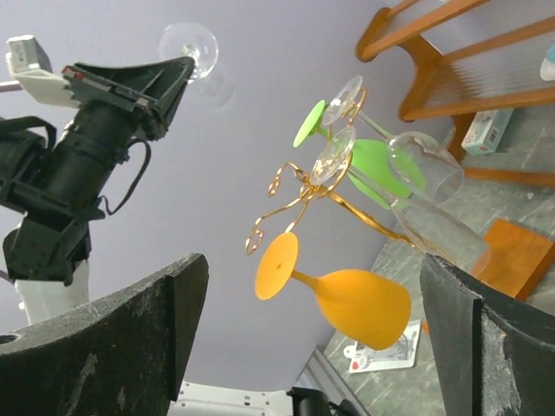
Checking the spot at pixel column 45, row 94 against the spot at pixel column 536, row 393, the one with less depth is the spot at pixel column 536, row 393.
Measured point to point, the spot at pixel column 86, row 0 and the spot at pixel column 536, row 393 are 36.0 inches apart.
The distance between the lens and the spot at pixel column 473, row 151 is 29.5 inches.
Seen from the camera, the spot at pixel column 86, row 0 lies at a depth of 31.2 inches.
The camera sees the spot at pixel column 122, row 376 at a depth of 3.7 inches.
